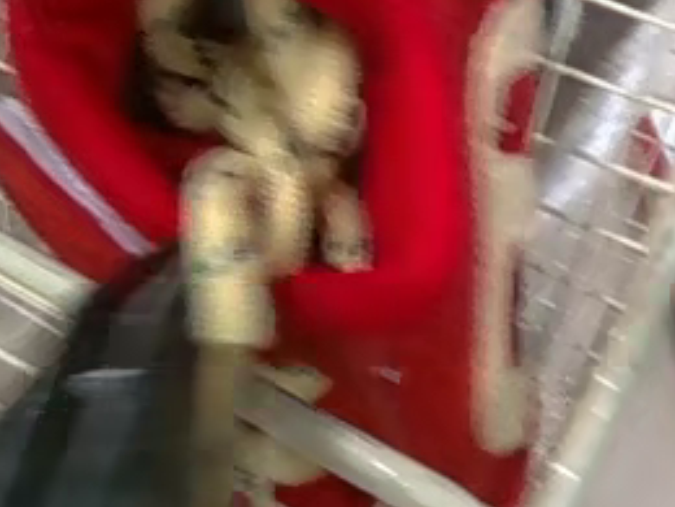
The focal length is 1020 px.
How far is the spot at pixel (437,253) from where the picture was taken? [centimetres] 9.4
How far is the spot at pixel (131,383) from where the picture was taken? [centimetres] 7.5
How far is the spot at pixel (502,29) from where the picture was taken? [centimetres] 10.4
